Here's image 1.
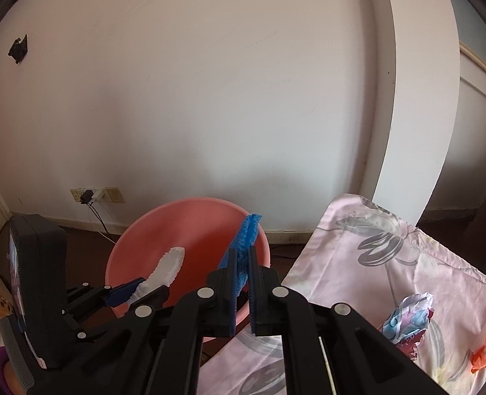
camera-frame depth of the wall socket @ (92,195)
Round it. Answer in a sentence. Measured from the camera, the wall socket @ (92,195) is 78 centimetres away.
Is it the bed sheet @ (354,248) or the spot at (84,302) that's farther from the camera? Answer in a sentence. Of the bed sheet @ (354,248) and the spot at (84,302), the camera is farther from the bed sheet @ (354,248).
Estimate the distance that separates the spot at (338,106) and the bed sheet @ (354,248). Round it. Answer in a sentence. Measured point to point, the spot at (338,106) and the bed sheet @ (354,248) are 42 centimetres apart.
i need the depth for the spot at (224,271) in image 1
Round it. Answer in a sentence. The distance between the camera and the spot at (224,271) in image 1 comes out to 10 centimetres.
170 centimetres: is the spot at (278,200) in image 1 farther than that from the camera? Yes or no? no
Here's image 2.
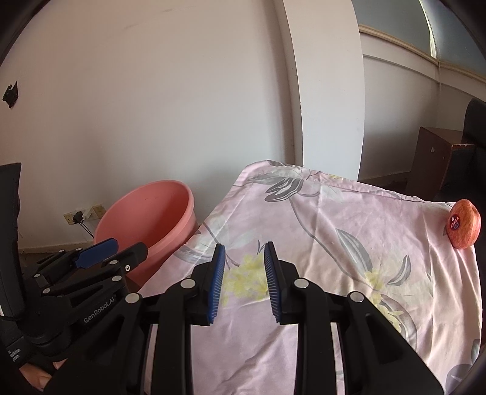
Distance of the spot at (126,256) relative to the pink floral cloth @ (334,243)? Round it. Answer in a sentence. The straight-line distance between the pink floral cloth @ (334,243) and the spot at (126,256) is 25 centimetres.
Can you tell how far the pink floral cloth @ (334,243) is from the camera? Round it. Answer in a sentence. The estimated depth of the pink floral cloth @ (334,243) from the camera is 24 centimetres.
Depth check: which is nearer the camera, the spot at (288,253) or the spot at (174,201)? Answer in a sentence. The spot at (288,253) and the spot at (174,201) differ in depth, and the closer of them is the spot at (288,253).
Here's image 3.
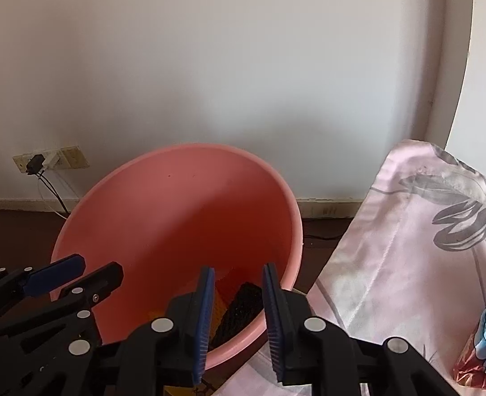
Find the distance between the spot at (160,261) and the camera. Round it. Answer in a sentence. The distance from the camera to the spot at (160,261) is 35 centimetres.
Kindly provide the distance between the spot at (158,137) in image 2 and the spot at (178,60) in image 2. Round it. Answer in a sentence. The straight-line distance between the spot at (158,137) in image 2 and the spot at (178,60) in image 2 is 31 centimetres.
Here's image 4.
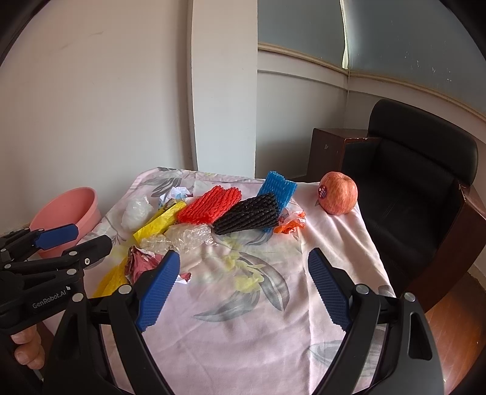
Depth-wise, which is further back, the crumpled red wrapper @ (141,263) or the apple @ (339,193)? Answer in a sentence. Between the crumpled red wrapper @ (141,263) and the apple @ (339,193), the object deeper in the scene is the apple.
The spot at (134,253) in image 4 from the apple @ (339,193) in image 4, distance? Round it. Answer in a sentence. The straight-line distance between the spot at (134,253) in image 4 and the apple @ (339,193) in image 4 is 32 centimetres.
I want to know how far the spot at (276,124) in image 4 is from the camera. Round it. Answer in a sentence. The distance from the camera to the spot at (276,124) in image 4 is 109 centimetres.
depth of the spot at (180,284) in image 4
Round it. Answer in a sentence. Measured from the camera, the spot at (180,284) in image 4 is 21 centimetres away.
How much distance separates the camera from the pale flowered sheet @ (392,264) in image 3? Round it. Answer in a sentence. The distance from the camera to the pale flowered sheet @ (392,264) in image 3 is 19 centimetres.
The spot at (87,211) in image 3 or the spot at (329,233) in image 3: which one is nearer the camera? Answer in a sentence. Of the spot at (87,211) in image 3 and the spot at (329,233) in image 3, the camera is closer to the spot at (87,211) in image 3.
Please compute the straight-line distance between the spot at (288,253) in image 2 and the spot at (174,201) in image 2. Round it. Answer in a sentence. Between the spot at (288,253) in image 2 and the spot at (174,201) in image 2, the distance is 28 centimetres.
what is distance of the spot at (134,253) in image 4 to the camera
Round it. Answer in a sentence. The scene depth at the spot at (134,253) in image 4 is 15 centimetres.
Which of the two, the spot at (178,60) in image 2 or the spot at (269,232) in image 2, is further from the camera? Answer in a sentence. Of the spot at (178,60) in image 2 and the spot at (269,232) in image 2, the one with the larger depth is the spot at (178,60) in image 2.
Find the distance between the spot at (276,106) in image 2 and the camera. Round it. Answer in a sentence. The distance from the camera to the spot at (276,106) in image 2 is 63 centimetres.
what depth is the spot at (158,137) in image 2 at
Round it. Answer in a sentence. The distance between the camera and the spot at (158,137) in image 2 comes out to 65 centimetres.
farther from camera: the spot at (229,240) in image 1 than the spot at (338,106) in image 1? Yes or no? no
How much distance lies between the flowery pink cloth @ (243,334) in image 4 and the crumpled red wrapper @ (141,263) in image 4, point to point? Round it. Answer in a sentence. Measured in 3D, the distance from the flowery pink cloth @ (243,334) in image 4 to the crumpled red wrapper @ (141,263) in image 4 is 12 centimetres.
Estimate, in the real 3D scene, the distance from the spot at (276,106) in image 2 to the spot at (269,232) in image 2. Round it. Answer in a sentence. The spot at (276,106) in image 2 and the spot at (269,232) in image 2 sit about 54 centimetres from each other.
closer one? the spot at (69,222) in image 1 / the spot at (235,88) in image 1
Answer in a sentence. Looking at the spot at (69,222) in image 1 and the spot at (235,88) in image 1, what sits nearer the lens is the spot at (235,88) in image 1.
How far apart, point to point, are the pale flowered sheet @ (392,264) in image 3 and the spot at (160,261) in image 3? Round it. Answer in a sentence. From the pale flowered sheet @ (392,264) in image 3 to the spot at (160,261) in image 3 it is 28 centimetres.
